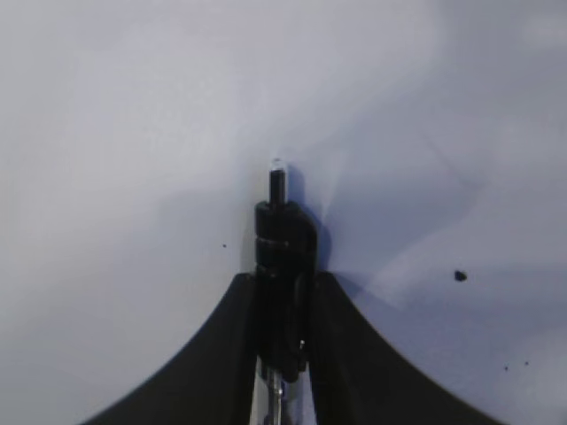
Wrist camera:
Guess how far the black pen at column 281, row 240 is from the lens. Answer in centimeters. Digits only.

10.9

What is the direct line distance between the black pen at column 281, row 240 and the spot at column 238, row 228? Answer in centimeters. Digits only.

1.6

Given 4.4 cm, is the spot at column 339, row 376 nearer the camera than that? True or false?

False.

